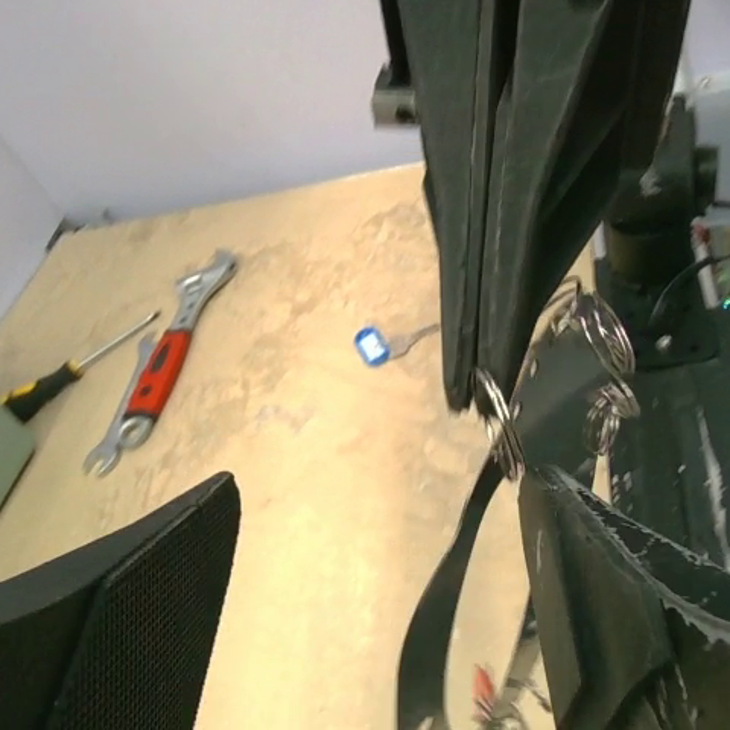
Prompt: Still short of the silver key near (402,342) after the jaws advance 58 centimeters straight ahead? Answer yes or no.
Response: No

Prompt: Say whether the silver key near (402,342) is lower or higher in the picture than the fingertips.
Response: Higher

